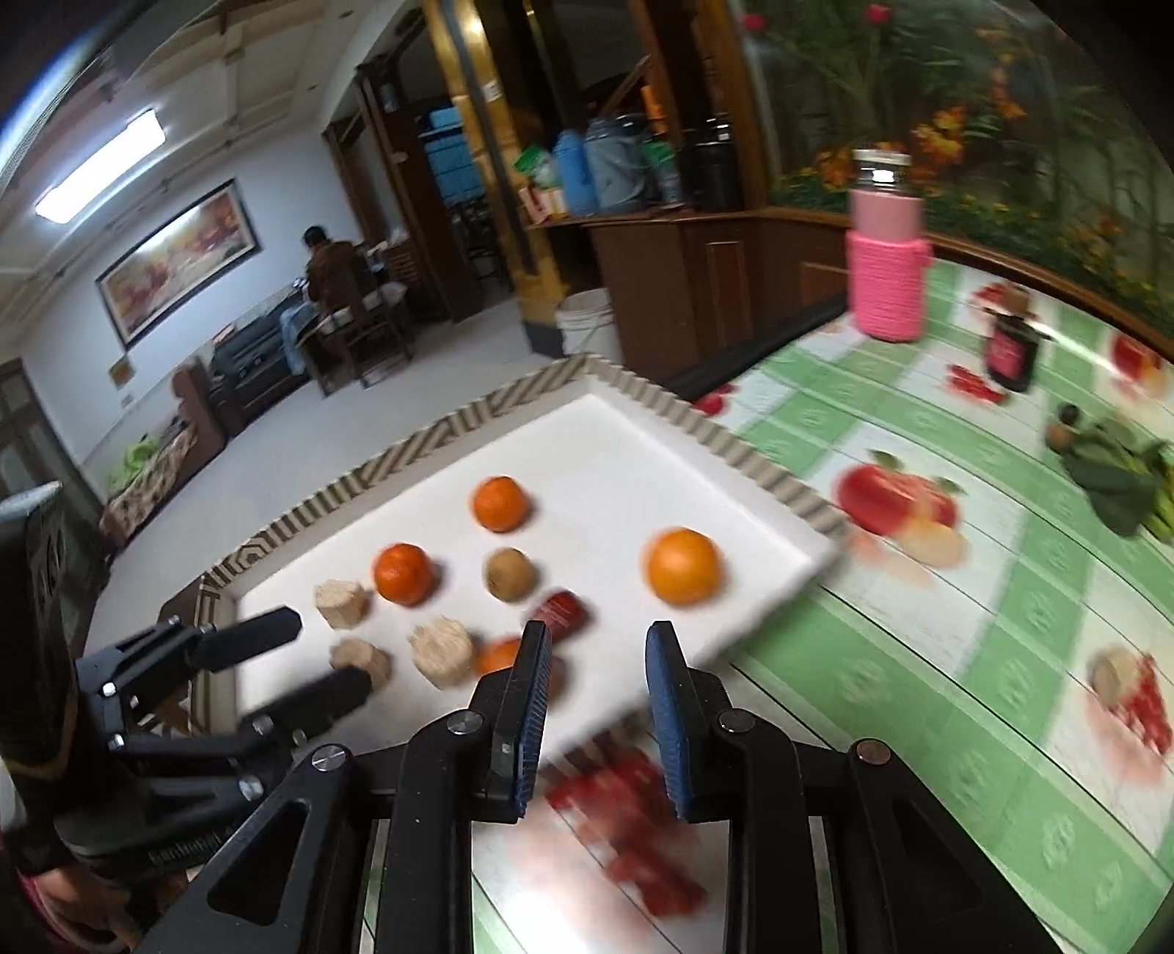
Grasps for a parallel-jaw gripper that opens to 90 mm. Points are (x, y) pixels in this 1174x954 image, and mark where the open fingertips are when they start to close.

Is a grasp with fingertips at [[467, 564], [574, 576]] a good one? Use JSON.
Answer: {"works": true}

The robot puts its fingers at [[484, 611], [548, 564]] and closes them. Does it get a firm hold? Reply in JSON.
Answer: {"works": true}

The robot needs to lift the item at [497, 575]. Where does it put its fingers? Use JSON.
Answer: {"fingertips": [[472, 604], [551, 559]]}

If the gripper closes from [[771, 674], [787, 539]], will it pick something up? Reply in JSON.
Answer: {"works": false, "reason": "misses"}

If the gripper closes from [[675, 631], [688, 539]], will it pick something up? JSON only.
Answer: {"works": true}

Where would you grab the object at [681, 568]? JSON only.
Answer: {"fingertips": [[624, 585], [743, 579]]}

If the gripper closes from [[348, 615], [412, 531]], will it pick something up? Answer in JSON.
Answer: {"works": false, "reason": "slips"}

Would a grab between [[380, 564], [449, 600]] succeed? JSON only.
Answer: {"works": true}

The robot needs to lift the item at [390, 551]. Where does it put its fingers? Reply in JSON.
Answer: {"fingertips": [[373, 615], [447, 552]]}

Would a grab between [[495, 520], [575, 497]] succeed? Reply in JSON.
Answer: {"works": false, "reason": "finger_hits_object"}

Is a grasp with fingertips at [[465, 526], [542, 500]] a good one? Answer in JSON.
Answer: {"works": true}

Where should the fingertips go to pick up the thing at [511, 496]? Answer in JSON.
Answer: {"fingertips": [[453, 530], [555, 496]]}

